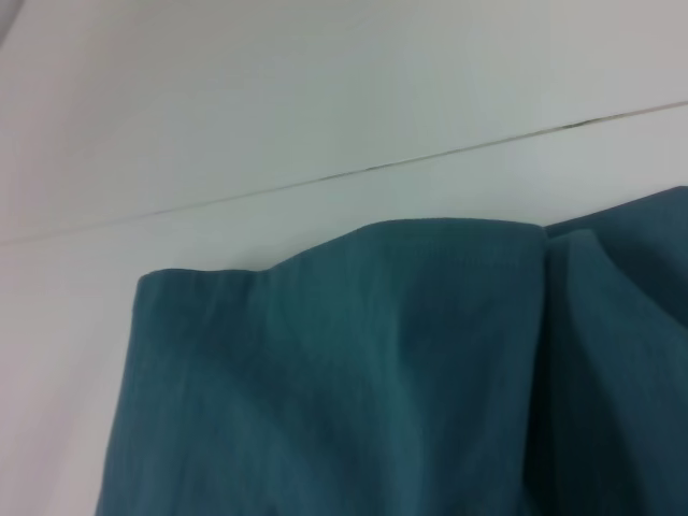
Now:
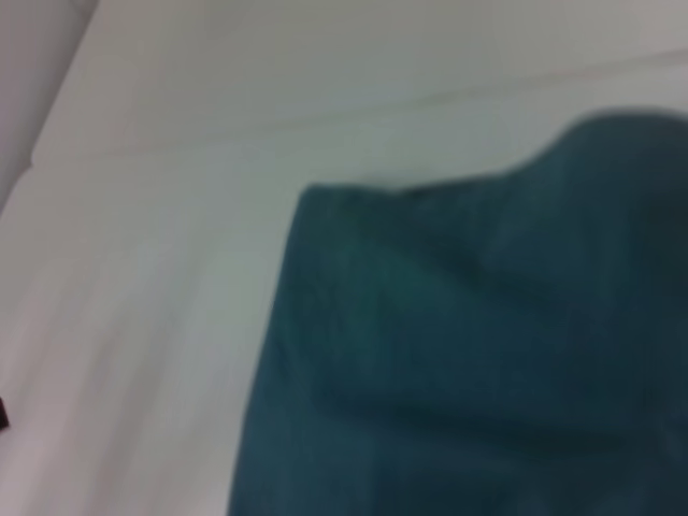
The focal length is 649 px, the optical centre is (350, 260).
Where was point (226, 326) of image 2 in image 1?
[96, 449]
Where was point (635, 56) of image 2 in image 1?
[547, 129]
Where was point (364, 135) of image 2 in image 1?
[262, 219]
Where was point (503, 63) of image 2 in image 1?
[408, 140]
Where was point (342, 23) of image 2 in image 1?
[237, 102]
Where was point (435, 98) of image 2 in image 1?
[338, 177]
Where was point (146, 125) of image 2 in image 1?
[20, 214]
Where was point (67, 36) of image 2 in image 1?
out of view
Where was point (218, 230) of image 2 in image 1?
[93, 332]
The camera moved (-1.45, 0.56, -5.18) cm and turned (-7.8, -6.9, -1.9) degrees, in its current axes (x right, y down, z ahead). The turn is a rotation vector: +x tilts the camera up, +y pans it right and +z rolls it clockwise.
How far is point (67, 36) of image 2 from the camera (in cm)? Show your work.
In image 1: out of view, so can't triangulate
Depth: about 83.9 cm
